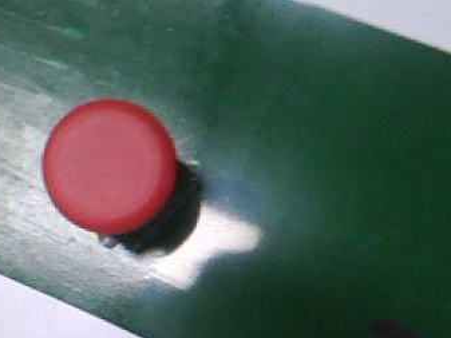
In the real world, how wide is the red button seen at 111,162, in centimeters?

about 3.8 cm

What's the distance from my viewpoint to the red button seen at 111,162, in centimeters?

about 18.4 cm

